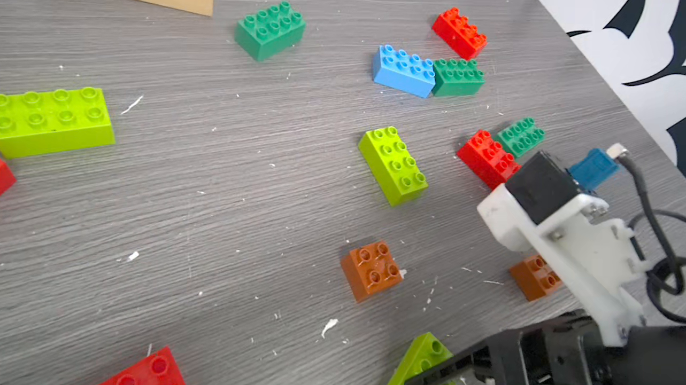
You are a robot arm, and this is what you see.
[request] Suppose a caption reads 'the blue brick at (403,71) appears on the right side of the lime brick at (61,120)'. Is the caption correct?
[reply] yes
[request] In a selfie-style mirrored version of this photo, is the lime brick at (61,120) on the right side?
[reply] yes
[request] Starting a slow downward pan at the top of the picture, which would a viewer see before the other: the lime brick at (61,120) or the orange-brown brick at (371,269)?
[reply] the lime brick
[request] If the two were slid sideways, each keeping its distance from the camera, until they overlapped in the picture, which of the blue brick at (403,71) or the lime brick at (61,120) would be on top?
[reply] the lime brick
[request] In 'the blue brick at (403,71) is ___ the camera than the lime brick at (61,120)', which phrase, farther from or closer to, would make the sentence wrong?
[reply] closer to
